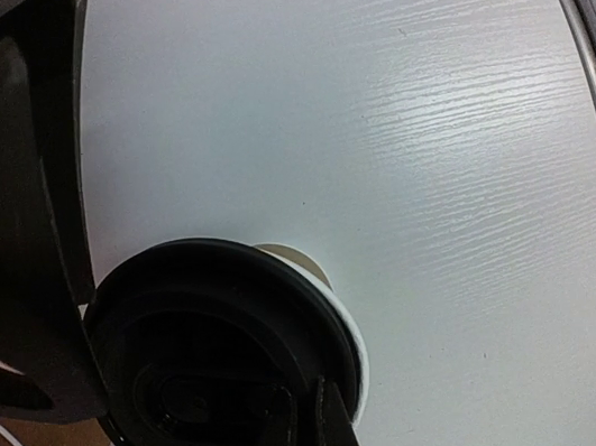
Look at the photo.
Pixel 313,377 is at a depth of 0.092 m.
Comparing how far pixel 148,424 and pixel 345,257 are from the camera, the farther is pixel 345,257.
Of pixel 223,286 and pixel 437,173, the shallower in depth is pixel 223,286.
The range from the camera to pixel 75,277 is 0.085 m.
The distance between the lens and pixel 313,130 is 0.194 m.
